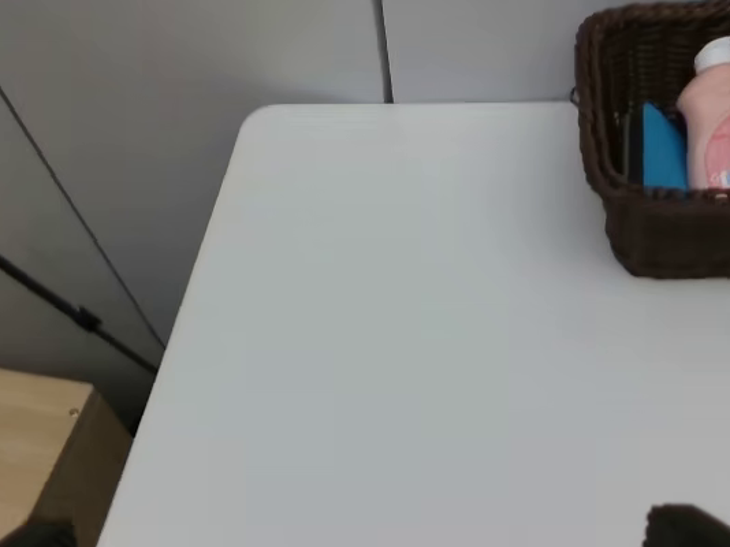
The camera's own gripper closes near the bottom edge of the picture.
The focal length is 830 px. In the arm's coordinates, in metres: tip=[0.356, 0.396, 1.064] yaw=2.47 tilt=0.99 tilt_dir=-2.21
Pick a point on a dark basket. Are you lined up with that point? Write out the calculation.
Dark basket: pixel (662, 253)
Where the gripper would land, going straight down: below the image
Error right in the image ≈ 0.182 m
Error up in the image ≈ 0.282 m
Image right, in the arm's axes = (cos(yaw), sin(yaw)) = (cos(2.47), sin(2.47)) = (-0.783, 0.622)
Image up, in the arm's axes = (-sin(yaw), cos(yaw)) = (-0.622, -0.783)
Move = error right × image right + error up × image up = 0.182 × (-0.783, 0.622) + 0.282 × (-0.622, -0.783) = (-0.318, -0.108) m
Target = tip + move = (0.356, 0.396) + (-0.318, -0.108) = (0.038, 0.288) m
Distance to move = √((-0.318)² + (-0.108)²) = 0.336 m
Lined up (within 0.02 m)? 0.336 ≥ 0.02, so no
